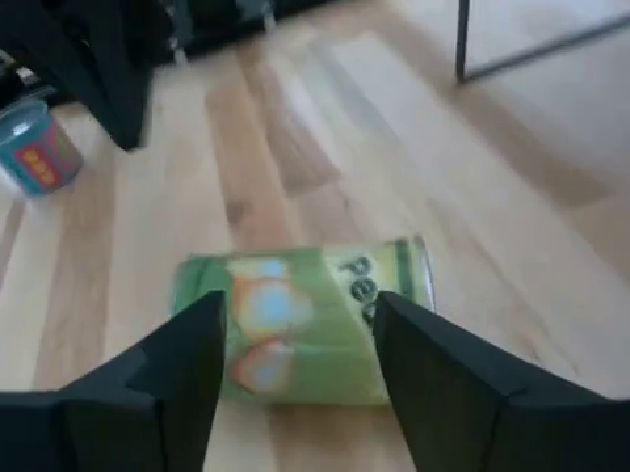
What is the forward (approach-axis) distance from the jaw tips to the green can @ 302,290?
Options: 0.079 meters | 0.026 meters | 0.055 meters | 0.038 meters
0.055 meters
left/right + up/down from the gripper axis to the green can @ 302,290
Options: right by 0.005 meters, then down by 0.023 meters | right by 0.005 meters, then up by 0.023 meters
right by 0.005 meters, then down by 0.023 meters
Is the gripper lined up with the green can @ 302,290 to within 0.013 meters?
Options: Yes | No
No
